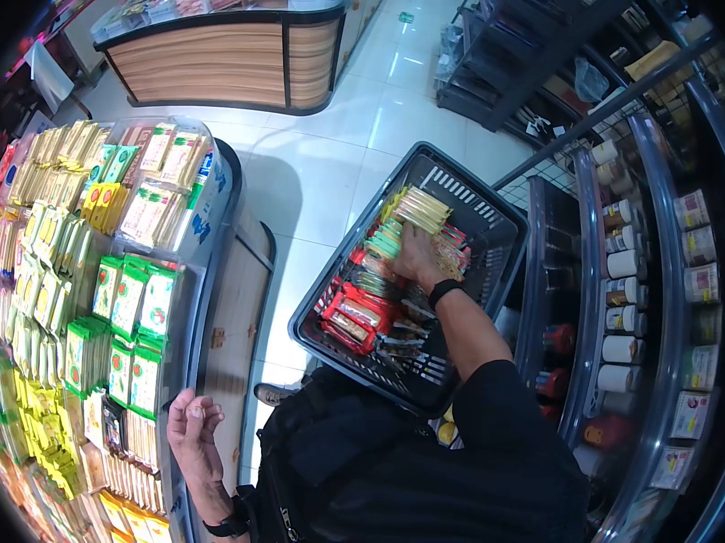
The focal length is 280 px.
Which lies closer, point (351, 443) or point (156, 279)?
point (351, 443)

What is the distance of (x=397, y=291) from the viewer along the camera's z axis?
630mm

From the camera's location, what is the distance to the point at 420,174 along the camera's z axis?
61.9cm

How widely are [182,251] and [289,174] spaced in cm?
102.6

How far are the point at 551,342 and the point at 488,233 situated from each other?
1.066ft

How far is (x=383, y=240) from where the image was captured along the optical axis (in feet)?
2.003

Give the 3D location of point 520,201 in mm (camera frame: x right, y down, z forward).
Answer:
(566, -256, 869)

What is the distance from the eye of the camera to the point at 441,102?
1.598 metres

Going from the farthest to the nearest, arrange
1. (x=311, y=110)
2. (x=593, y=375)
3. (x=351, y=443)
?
(x=311, y=110) > (x=593, y=375) > (x=351, y=443)

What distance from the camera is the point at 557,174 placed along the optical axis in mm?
655

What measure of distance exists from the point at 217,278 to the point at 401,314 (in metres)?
0.430

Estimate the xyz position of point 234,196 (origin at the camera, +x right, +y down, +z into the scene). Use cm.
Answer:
(-29.6, -17.4, 58.2)

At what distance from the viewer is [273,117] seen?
1399 millimetres

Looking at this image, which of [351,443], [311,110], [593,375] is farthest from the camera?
[311,110]

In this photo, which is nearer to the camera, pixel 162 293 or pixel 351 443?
pixel 351 443

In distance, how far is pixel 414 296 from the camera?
65.3 cm

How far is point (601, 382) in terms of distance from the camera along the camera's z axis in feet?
1.147

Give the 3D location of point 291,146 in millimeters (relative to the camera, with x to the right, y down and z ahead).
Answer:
(-390, -678, 1381)

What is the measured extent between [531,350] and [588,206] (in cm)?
36.6

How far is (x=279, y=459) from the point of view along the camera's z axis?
282 mm

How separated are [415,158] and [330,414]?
510 millimetres

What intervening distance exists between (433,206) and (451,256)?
0.459 ft
